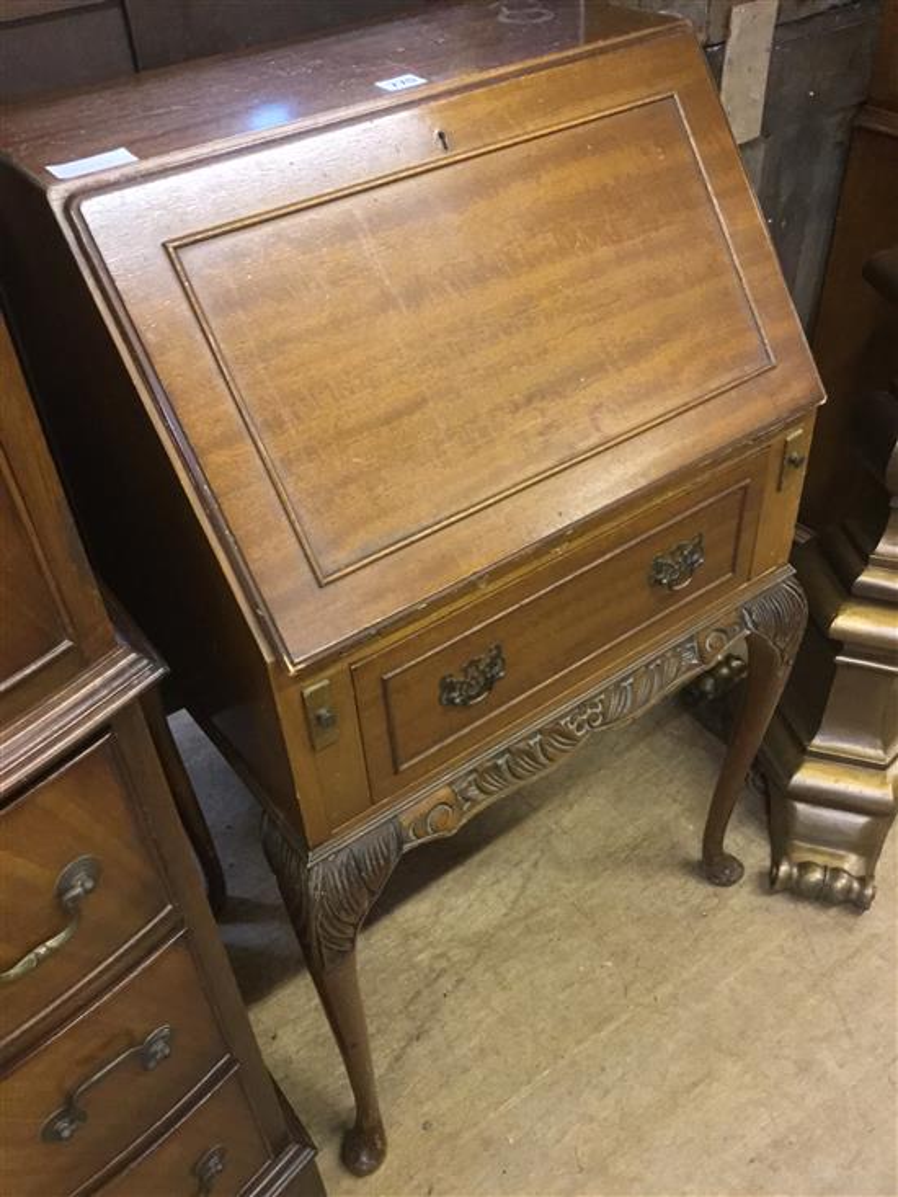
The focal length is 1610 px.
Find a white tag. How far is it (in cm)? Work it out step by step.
Location: (92, 164)
Edges: (51, 172), (133, 154)
Size in pixels = √((133 - 51)² + (172 - 154)²) = 84 px
Actual size ≈ 6.2 cm
Distance from the camera = focal length × actual size / size in pixels = 1610 × 6.2 / 84 = 118.8 cm
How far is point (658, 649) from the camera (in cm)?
148.8
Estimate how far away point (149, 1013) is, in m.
1.268
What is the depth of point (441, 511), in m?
1.253
